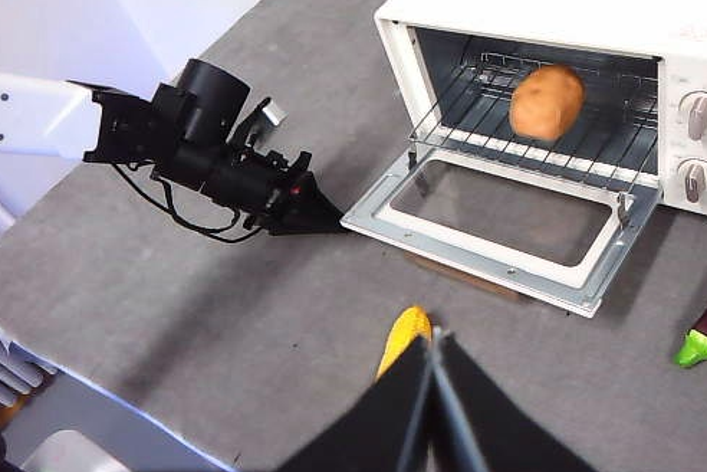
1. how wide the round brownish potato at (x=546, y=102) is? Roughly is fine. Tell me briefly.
About 6 centimeters.
